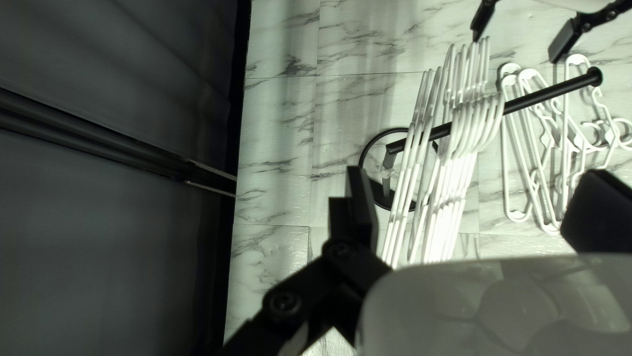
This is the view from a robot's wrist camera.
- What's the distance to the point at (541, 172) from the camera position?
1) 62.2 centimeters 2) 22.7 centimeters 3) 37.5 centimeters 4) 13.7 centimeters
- 1)
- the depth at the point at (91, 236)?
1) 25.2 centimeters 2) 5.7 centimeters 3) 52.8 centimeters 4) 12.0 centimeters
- 3)
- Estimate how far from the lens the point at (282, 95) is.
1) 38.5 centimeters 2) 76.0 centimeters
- 2)
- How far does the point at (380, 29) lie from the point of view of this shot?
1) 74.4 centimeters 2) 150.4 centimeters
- 1)
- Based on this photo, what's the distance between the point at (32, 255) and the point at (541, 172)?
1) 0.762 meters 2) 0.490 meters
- 1)
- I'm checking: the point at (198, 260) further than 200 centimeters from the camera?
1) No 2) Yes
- 1)
